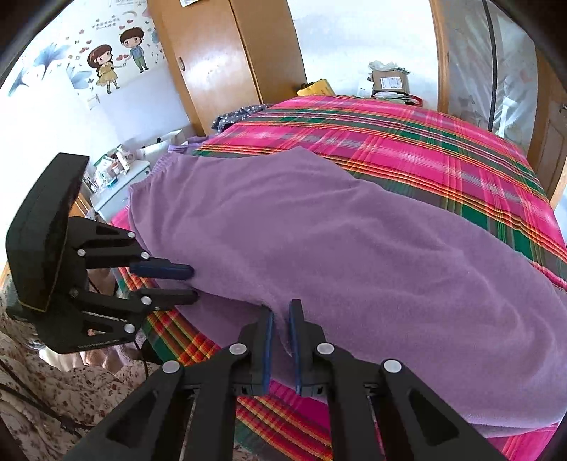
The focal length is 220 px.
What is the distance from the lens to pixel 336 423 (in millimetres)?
48

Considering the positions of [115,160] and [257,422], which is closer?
[257,422]

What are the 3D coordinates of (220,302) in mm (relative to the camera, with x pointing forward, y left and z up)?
(175, 52, -45)

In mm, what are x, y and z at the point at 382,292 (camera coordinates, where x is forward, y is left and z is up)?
(139, -71, -31)

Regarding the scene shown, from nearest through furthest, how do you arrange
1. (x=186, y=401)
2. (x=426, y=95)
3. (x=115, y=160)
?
1. (x=186, y=401)
2. (x=426, y=95)
3. (x=115, y=160)

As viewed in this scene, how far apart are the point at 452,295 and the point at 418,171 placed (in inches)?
7.69

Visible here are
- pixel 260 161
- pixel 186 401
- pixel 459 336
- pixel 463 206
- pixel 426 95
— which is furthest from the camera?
pixel 426 95

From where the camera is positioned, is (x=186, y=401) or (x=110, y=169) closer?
(x=186, y=401)

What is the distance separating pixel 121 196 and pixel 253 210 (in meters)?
1.102

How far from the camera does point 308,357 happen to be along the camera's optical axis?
0.257 ft

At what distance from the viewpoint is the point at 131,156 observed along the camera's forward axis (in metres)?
1.093

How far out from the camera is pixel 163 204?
0.945 feet

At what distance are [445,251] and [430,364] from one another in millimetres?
88

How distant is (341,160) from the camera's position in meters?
0.287

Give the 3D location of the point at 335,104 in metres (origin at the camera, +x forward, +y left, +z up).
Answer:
(0.498, -0.150, 0.404)

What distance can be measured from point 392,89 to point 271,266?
4.481 feet

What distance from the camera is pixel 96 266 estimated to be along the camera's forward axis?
142mm

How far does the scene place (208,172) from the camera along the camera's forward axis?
1.019 feet

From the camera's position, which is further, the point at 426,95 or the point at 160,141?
the point at 160,141

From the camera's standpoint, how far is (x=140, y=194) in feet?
1.035

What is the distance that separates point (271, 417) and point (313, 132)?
0.432 m

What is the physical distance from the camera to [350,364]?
7.0 cm

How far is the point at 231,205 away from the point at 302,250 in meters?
0.112
